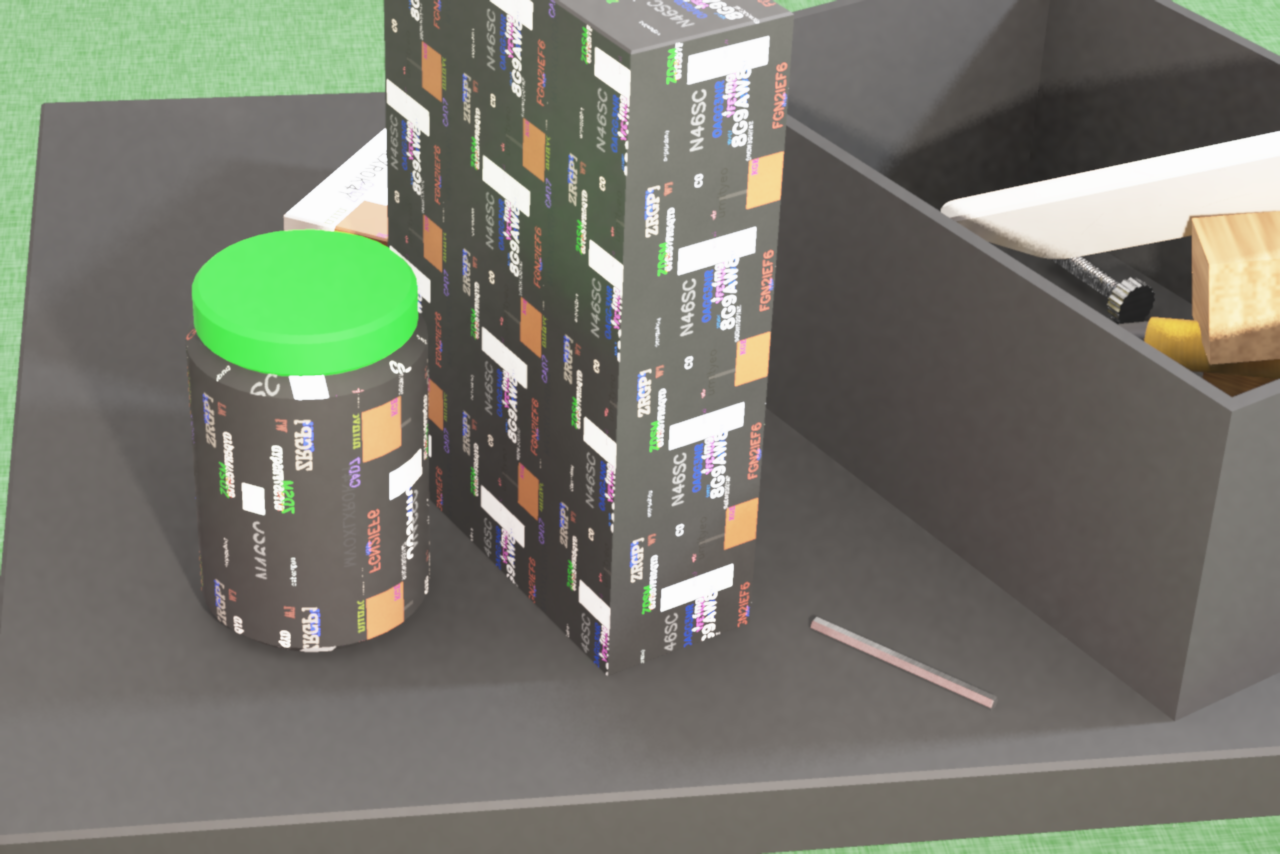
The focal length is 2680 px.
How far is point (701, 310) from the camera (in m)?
0.83
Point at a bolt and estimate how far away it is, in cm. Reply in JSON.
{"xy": [1120, 296], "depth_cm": 107.2}
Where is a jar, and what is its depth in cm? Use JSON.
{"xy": [310, 438], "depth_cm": 83.7}
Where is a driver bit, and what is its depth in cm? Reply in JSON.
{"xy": [904, 663], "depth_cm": 89.0}
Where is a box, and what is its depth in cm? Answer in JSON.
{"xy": [595, 294], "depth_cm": 81.8}
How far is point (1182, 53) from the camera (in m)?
1.06
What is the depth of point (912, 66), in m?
1.09
